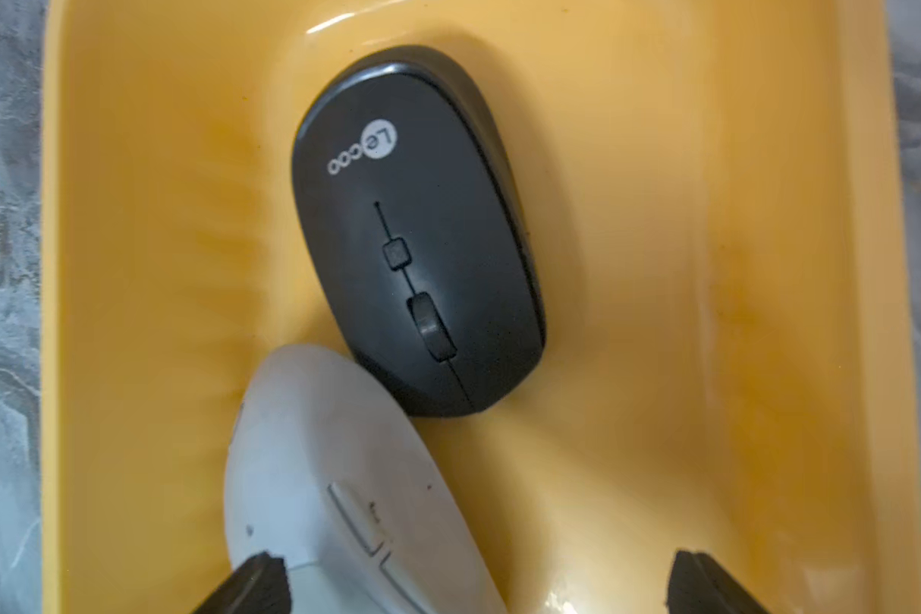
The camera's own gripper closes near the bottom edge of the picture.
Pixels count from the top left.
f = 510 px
Q1. Tell me how the hand must move, in its own frame, to be at the black mouse at x=414, y=227.
[A] 1.9 centimeters to the left, 4.2 centimeters up and 6.5 centimeters forward
[B] 1.9 centimeters to the left, 4.2 centimeters down and 6.5 centimeters forward
A1. A

Q2. What's the fingertip-to-target distance if the target is the grey mouse at x=359, y=552?
[A] 1.5 centimeters
[B] 3.1 centimeters
A2. B

